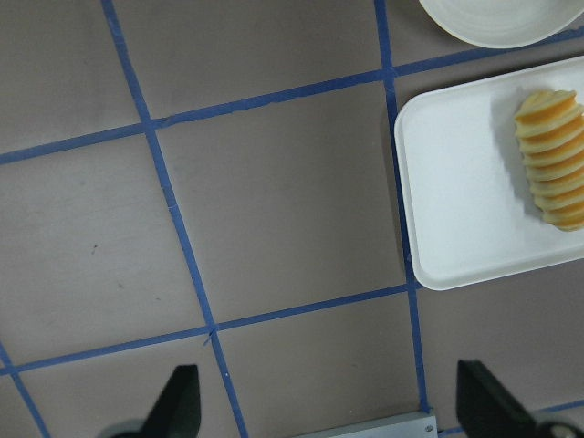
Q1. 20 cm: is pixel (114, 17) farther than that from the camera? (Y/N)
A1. Y

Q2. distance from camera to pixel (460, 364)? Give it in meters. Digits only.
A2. 0.142

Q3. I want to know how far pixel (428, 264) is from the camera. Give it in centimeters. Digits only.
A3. 48.3

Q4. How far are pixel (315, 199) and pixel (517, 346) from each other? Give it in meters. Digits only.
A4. 0.327

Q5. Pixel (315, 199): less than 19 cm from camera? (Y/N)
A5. N

